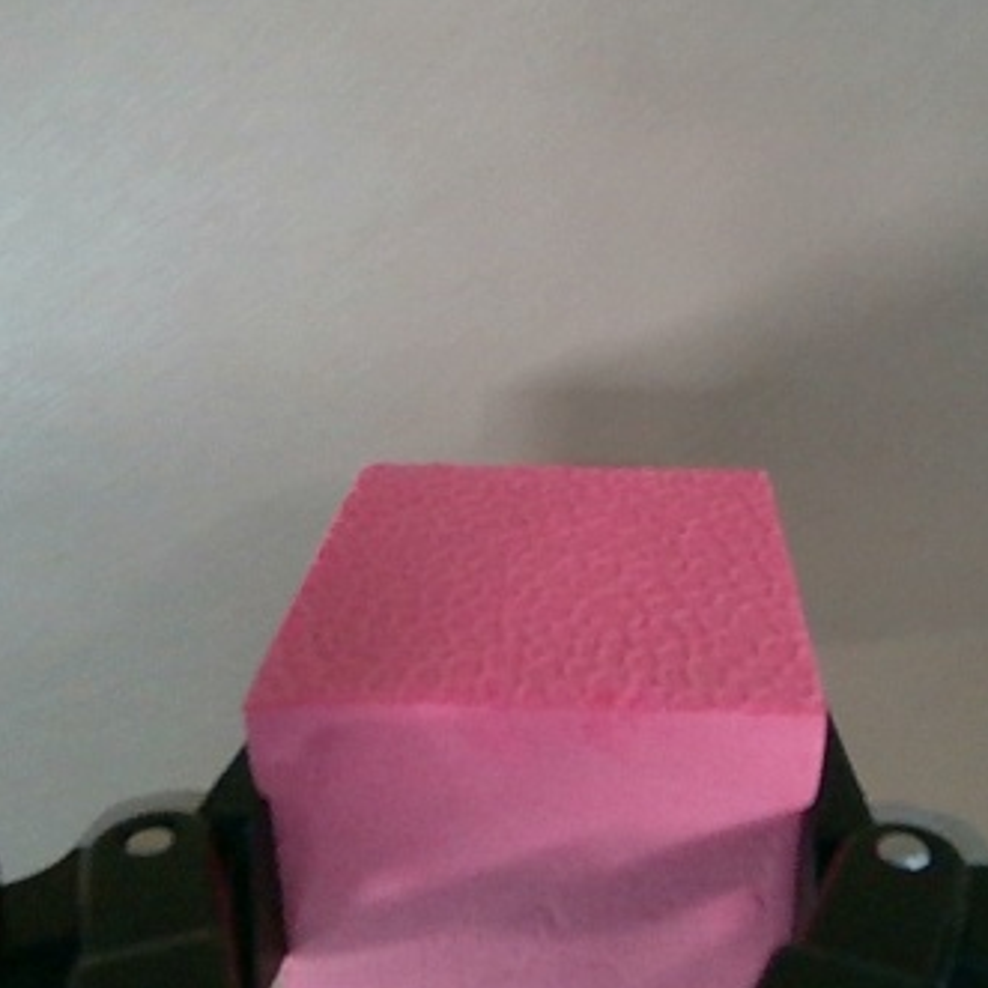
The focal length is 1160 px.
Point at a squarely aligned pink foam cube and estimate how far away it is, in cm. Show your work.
Position in the image: (535, 702)
Edges: (252, 752), (822, 752)
Span in pixels = 822 - 252 = 570 px
Physical span ≈ 5.9 cm
Distance from the camera = focal length · physical span / span in pixels = 1160 · 5.9 / 570 = 12.0 cm
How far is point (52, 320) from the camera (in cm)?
21.2
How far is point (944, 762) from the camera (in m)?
0.237
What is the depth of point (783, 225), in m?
0.213
